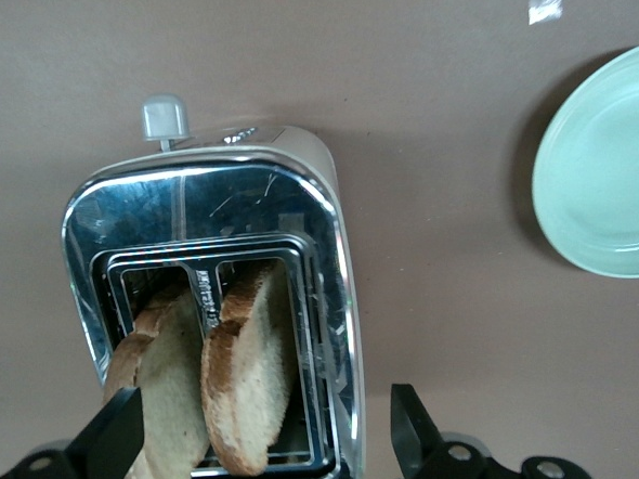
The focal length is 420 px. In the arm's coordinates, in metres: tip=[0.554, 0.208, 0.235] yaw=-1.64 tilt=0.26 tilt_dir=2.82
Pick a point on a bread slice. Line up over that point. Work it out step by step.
Bread slice: pixel (250, 372)
Where the gripper would land: (286, 299)
Gap right in the image ~ -0.016 m
Gap up in the image ~ -0.022 m
Image right, in the arm's axes = (cos(yaw), sin(yaw)) = (cos(-1.64), sin(-1.64)) = (-0.069, -0.998)
Image up, in the arm's axes = (-sin(yaw), cos(yaw)) = (0.998, -0.069)
Move = gap right * image right + gap up * image up = -0.016 * (-0.069, -0.998) + (-0.022) * (0.998, -0.069) = (-0.021, 0.017) m
Target = tip + move = (0.554, 0.208) + (-0.021, 0.017) = (0.533, 0.225) m
Distance to move = sqrt((-0.021)**2 + 0.017**2) = 0.027 m
Already lined up (within 0.02 m)? 0.027 >= 0.02, so no
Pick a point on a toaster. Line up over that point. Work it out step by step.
Toaster: pixel (225, 198)
Where the gripper would land: (286, 299)
Gap right in the image ~ -0.026 m
Gap up in the image ~ 0.063 m
Image right, in the arm's axes = (cos(yaw), sin(yaw)) = (cos(-1.64), sin(-1.64)) = (-0.069, -0.998)
Image up, in the arm's axes = (-sin(yaw), cos(yaw)) = (0.998, -0.069)
Move = gap right * image right + gap up * image up = -0.026 * (-0.069, -0.998) + 0.063 * (0.998, -0.069) = (0.065, 0.022) m
Target = tip + move = (0.554, 0.208) + (0.065, 0.022) = (0.619, 0.230) m
Distance to move = sqrt(0.065**2 + 0.022**2) = 0.069 m
Already lined up (within 0.02 m)? 0.069 >= 0.02, so no
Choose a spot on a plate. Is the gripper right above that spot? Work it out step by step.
Plate: pixel (587, 160)
Where the gripper would land: (286, 299)
Gap right in the image ~ 0.247 m
Gap up in the image ~ 0.049 m
Image right, in the arm's axes = (cos(yaw), sin(yaw)) = (cos(-1.64), sin(-1.64)) = (-0.069, -0.998)
Image up, in the arm's axes = (-sin(yaw), cos(yaw)) = (0.998, -0.069)
Move = gap right * image right + gap up * image up = 0.247 * (-0.069, -0.998) + 0.049 * (0.998, -0.069) = (0.032, -0.250) m
Target = tip + move = (0.554, 0.208) + (0.032, -0.250) = (0.586, -0.042) m
Distance to move = sqrt(0.032**2 + (-0.250)**2) = 0.252 m
Lined up (within 0.02 m)? 0.252 >= 0.02, so no
